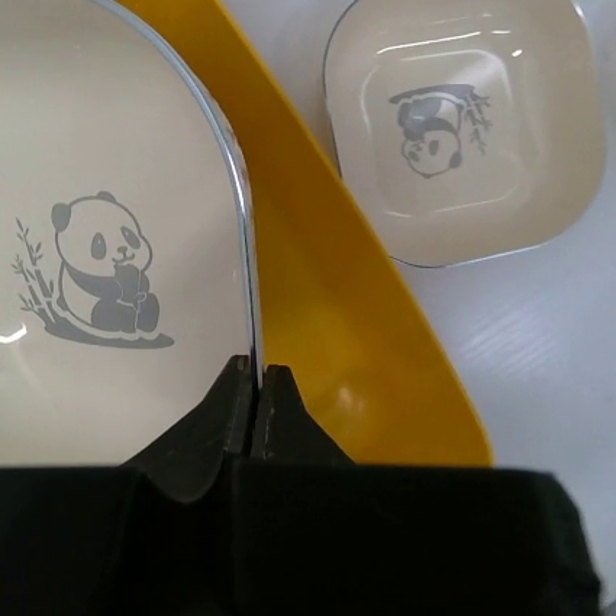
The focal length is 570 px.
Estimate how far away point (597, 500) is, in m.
0.359
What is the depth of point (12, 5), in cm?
14.6
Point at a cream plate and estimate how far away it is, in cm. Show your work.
Pixel: (463, 102)
Opposite edges: (335, 137), (597, 92)
Apparent size = √((597 − 335)² + (137 − 92)²) = 266 px
Actual size ≈ 15.0 cm
Distance from the camera = focal length × actual size / apparent size = 570 × 15.0 / 266 = 32.1 cm
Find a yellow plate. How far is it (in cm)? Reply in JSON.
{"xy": [344, 319], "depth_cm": 31.2}
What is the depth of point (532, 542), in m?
0.031
